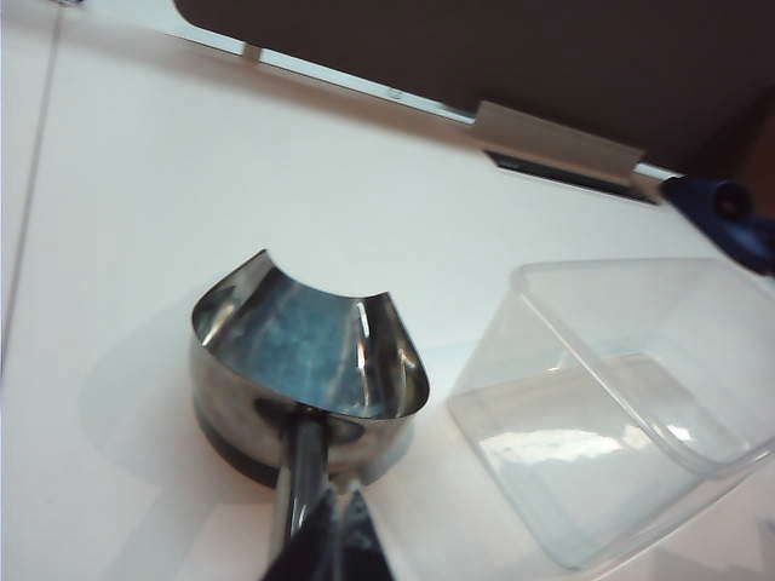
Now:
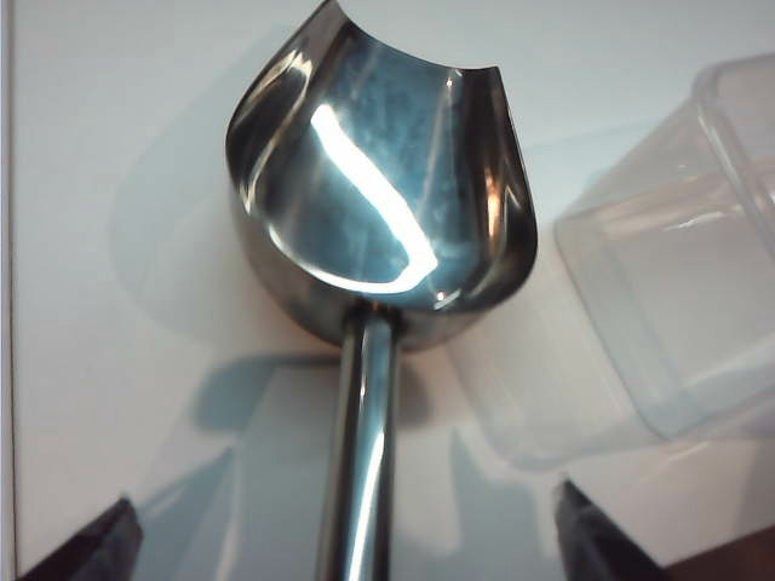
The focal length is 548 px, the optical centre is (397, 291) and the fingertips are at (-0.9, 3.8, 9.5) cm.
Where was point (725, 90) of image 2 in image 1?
[535, 282]
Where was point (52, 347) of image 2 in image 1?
[21, 482]
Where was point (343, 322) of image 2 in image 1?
[280, 433]
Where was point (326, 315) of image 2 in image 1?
[266, 433]
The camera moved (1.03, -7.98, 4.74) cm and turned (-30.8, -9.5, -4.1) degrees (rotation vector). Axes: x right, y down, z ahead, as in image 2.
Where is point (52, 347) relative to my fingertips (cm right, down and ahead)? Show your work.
Same point in image 1: (21, 482)
Lens distortion: small
Without the rotation = (21, 482) rotated by (30.8, 9.5, 4.1) degrees = (149, 154)
Disparity in y = 154 - 347 = -193 px
Pixels from centre = 154 - 291 = -137 px
Depth = (focal length · move down - pixels from centre · move ahead) / disparity = (548 · (-7.98) - (-137) · 4.74) / (-193) = (-4373.04 - (-649.38)) / (-193) = -3723.66 / (-193) = 19.3 cm
Right of the camera ≈ -12.0 cm
Down from the camera ≈ 2.0 cm
Offset = (right, down, depth) - fingertips = (-12.0, 2.0, 19.3) - (-0.9, 3.8, 9.5) = (-11.1, -1.8, 9.8) cm
Between the fingers? no
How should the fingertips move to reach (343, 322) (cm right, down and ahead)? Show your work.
Same point in image 1: (280, 433)
Lens distortion: small
Without the rotation = (280, 433) rotated by (30.8, 9.5, 4.1) degrees = (375, 125)
Disparity in y = 125 - 322 = -197 px
Pixels from centre = 125 - 291 = -166 px
Depth = (focal length · move down - pixels from centre · move ahead) / disparity = (548 · (-7.98) - (-166) · 4.74) / (-197) = (-4373.04 - (-786.84)) / (-197) = -3586.2 / (-197) = 18.2 cm
Right of the camera = (x - centre x) · depth / focal length = (343 - 397) · 18.2 / 548 = -1.8 cm
Down from the camera = (y - centre y) · depth / focal length = (322 - 291) · 18.2 / 548 = 1.0 cm
Offset = (right, down, depth) - fingertips = (-1.8, 1.0, 18.2) - (-0.9, 3.8, 9.5) = (-0.9, -2.8, 8.7) cm
Between the fingers? no
